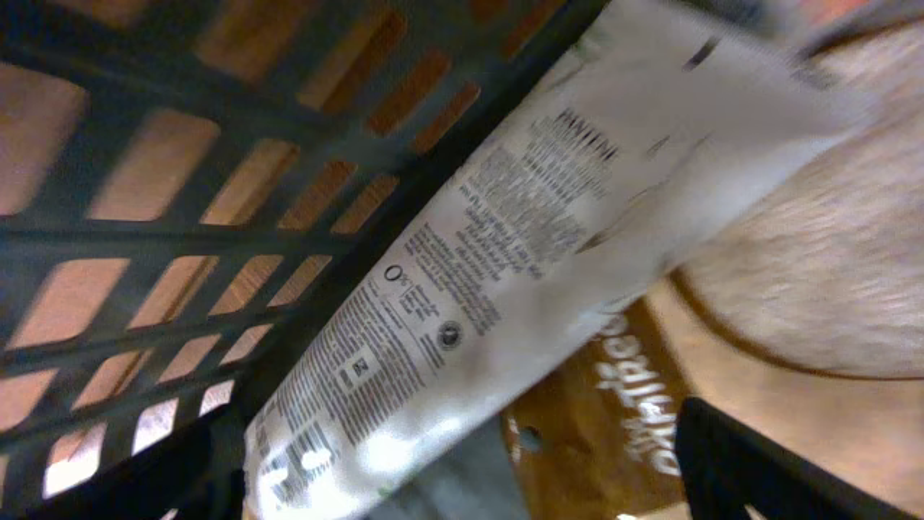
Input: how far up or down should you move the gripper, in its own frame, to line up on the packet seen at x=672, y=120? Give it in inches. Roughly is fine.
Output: up: 2 inches
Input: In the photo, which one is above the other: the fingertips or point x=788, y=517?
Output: the fingertips
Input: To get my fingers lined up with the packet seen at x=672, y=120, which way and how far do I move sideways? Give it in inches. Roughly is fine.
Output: right: 2 inches
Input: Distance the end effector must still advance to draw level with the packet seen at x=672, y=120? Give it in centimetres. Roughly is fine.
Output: 4 centimetres
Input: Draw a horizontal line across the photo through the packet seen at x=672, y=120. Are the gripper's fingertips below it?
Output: yes
